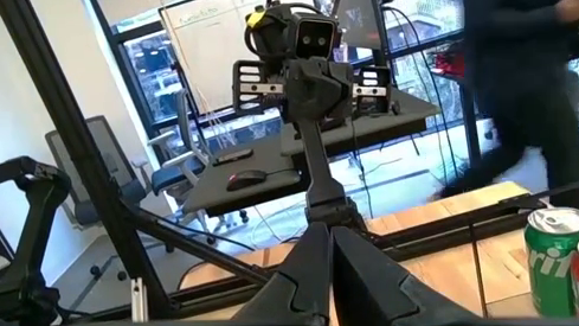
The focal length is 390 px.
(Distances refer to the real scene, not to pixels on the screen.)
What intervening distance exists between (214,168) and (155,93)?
2.551 m

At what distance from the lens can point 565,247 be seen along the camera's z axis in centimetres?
37.6

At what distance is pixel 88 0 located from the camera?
3410 millimetres

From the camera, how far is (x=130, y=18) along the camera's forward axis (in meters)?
3.460

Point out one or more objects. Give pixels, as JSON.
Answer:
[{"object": "person", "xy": [525, 66]}]

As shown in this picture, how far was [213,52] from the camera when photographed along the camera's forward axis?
3.283 m

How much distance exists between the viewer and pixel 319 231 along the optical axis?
9.8 centimetres

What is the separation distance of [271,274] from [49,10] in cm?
351.0

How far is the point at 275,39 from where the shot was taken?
48.9 centimetres

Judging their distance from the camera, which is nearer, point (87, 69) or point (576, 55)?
point (576, 55)

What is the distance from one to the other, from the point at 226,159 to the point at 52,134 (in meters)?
2.159

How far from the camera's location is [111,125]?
3480mm

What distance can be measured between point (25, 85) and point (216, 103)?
4.807 feet

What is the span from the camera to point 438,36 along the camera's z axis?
10.897 feet

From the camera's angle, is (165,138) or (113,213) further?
(165,138)

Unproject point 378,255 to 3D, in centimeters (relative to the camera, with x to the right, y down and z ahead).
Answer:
(1.9, 2.0, 8.2)

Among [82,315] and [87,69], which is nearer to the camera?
[82,315]

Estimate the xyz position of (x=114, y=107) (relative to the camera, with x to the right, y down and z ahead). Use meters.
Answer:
(-1.569, -0.497, 3.487)
